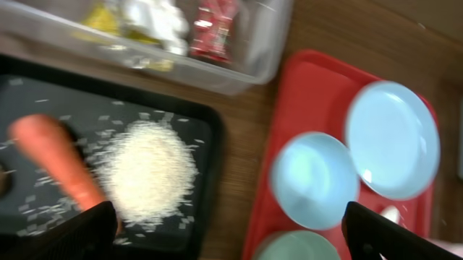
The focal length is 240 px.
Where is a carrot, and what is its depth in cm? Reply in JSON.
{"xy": [44, 141], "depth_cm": 22.8}
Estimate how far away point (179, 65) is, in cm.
23.1
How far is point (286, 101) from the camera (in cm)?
34.6
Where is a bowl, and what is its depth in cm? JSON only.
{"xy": [314, 177], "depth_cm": 33.8}
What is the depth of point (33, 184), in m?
0.25
